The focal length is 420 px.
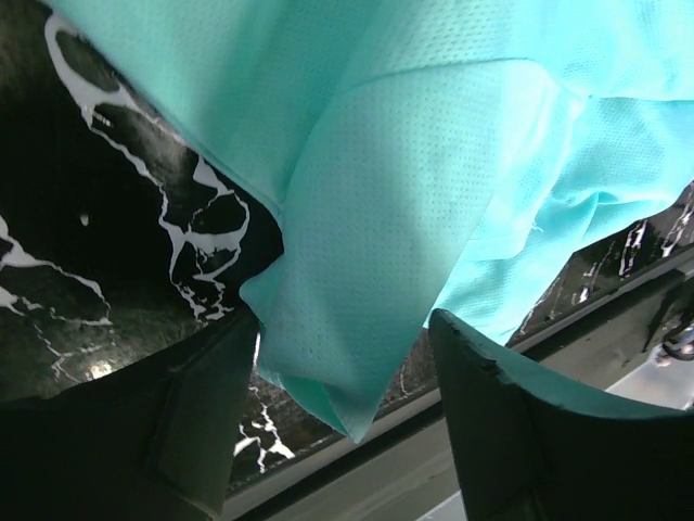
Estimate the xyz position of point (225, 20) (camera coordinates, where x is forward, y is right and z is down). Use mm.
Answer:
(99, -29, -58)

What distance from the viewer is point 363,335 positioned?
11.8 centimetres

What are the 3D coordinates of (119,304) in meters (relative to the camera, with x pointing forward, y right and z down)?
(0.125, -0.068, 0.012)

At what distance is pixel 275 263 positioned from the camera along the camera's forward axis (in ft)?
0.462

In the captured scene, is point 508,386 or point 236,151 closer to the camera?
point 508,386

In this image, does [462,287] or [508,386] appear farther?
[462,287]

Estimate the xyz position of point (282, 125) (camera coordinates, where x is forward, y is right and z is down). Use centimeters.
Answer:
(11.5, -1.8, -3.8)

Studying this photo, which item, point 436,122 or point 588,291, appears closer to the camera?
point 436,122

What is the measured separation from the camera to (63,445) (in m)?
0.052

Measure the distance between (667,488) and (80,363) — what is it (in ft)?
0.470

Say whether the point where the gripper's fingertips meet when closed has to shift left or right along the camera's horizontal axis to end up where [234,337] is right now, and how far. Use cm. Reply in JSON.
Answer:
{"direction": "left", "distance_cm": 3.1}

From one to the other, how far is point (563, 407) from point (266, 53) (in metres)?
0.103

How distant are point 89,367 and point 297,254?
78 mm

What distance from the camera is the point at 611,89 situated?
0.515ft

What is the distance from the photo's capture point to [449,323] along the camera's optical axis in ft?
0.433

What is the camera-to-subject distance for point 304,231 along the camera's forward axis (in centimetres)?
10.9

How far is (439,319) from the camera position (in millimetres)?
143

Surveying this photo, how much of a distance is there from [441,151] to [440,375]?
0.077 metres

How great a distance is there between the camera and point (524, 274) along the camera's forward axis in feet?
0.655

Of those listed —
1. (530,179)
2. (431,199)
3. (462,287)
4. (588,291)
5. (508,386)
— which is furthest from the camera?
(588,291)

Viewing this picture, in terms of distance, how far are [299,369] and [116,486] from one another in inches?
2.39

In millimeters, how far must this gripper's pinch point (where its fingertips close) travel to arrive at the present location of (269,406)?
63

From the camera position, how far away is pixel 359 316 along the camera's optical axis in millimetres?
116

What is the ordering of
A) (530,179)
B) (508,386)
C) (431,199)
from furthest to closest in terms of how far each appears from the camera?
(530,179) > (431,199) > (508,386)

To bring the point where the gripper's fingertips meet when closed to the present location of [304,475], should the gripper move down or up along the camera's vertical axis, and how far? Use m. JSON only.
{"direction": "down", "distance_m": 0.097}

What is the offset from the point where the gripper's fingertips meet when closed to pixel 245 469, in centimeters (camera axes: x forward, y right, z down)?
(4.7, -4.6, 7.6)

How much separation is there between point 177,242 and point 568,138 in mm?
144
